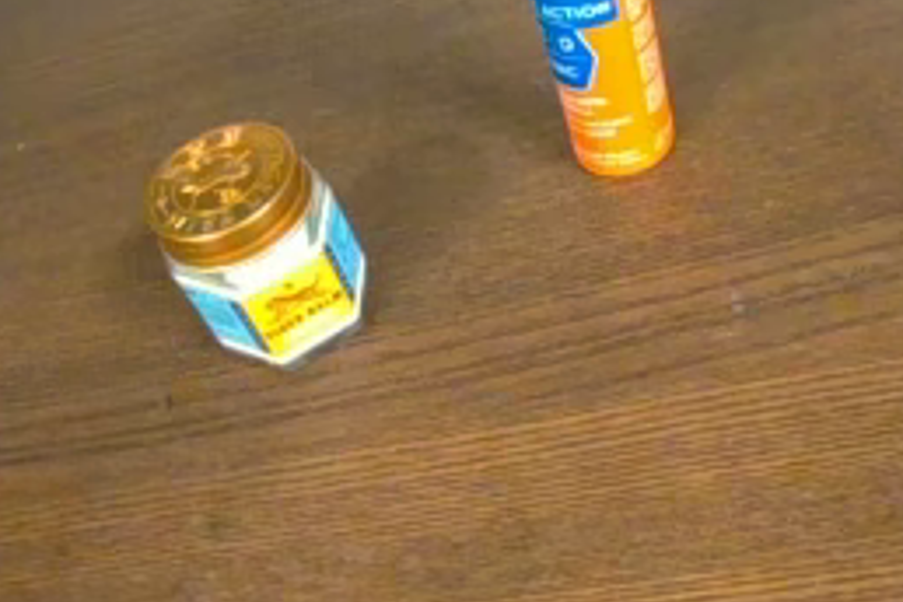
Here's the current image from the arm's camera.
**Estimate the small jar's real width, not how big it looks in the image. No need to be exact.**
4 centimetres.

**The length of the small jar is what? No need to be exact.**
6 centimetres.

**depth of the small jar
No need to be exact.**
26 centimetres.

